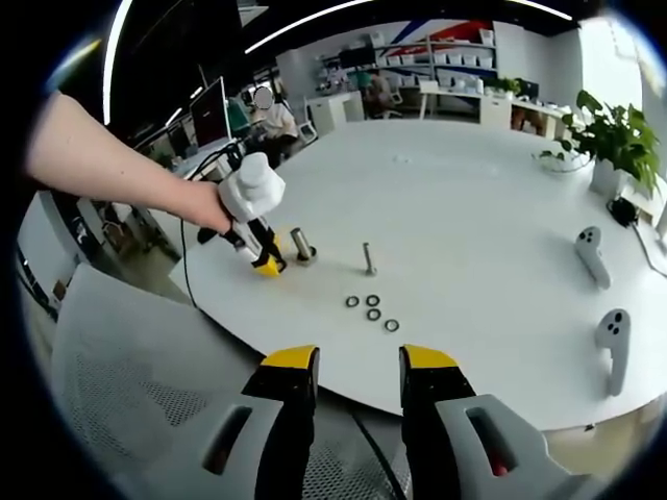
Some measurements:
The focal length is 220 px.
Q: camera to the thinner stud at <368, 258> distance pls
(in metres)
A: 0.305 m.
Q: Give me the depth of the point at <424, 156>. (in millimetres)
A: 601 mm.
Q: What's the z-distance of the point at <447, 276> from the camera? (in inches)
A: 11.7 in.
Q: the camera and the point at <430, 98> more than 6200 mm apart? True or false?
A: False.
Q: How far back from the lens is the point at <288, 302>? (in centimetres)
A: 32.3 cm.
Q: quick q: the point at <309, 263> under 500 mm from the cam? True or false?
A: True.
